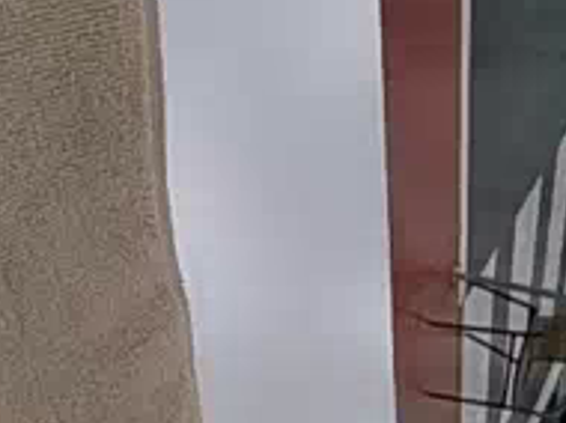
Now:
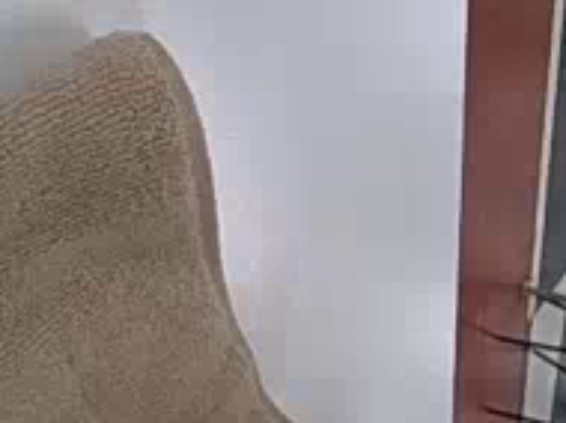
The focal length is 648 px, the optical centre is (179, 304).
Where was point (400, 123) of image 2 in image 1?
[322, 88]
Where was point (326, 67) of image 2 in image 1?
[246, 28]
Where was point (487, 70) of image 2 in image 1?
[404, 65]
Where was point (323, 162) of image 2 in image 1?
[250, 124]
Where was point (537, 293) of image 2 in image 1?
[466, 278]
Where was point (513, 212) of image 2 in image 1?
[438, 202]
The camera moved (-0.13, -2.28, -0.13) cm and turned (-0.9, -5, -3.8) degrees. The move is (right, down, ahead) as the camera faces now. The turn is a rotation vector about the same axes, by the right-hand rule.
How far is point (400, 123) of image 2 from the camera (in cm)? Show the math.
Same point in image 1: (322, 88)
Lens distortion: small
Corrected for the turn = (322, 88) rotated by (0.9, 5, 3.8) degrees = (398, 83)
Disparity in y = 83 − 123 = -40 px
Pixels from centre = 83 − 304 = -221 px
Depth = (focal length × move down − pixels from centre × move ahead) / disparity = (648 × (-2.28) − (-221) × (-0.13)) / (-40) = (-1477.44 − 28.73) / (-40) = -1506.17 / (-40) = 37.7 cm
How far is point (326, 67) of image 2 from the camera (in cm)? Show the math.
Same point in image 1: (246, 28)
Lens distortion: small
Corrected for the turn = (246, 28) rotated by (0.9, 5, 3.8) degrees = (323, 19)
Disparity in y = 19 − 67 = -48 px
Pixels from centre = 19 − 304 = -285 px
Depth = (focal length × move down − pixels from centre × move ahead) / disparity = (648 × (-2.28) − (-285) × (-0.13)) / (-48) = (-1477.44 − 37.05) / (-48) = -1514.49 / (-48) = 31.6 cm
